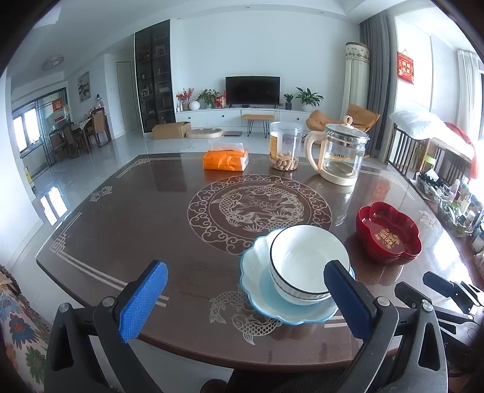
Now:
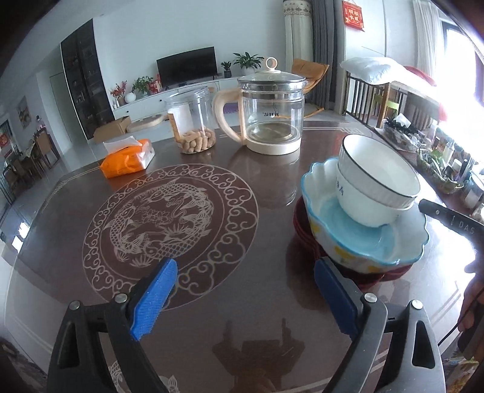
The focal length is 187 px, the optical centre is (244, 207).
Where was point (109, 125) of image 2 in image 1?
[169, 125]
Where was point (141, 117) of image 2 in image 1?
[201, 126]
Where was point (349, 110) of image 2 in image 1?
[392, 160]
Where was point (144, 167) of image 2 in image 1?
[242, 169]
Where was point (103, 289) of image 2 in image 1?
[215, 241]
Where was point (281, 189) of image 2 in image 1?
[344, 206]
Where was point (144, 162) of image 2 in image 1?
[244, 165]
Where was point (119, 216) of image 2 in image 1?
[227, 197]
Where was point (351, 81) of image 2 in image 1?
[397, 132]
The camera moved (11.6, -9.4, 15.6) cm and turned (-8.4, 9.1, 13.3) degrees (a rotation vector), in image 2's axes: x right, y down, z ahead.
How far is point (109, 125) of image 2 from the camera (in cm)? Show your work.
Match in image 1: (169, 125)
Lens distortion: too large to triangulate
Depth: about 200.6 cm
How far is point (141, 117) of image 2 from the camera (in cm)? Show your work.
Match in image 1: (201, 126)
Lens distortion: too large to triangulate
Depth: about 228.8 cm
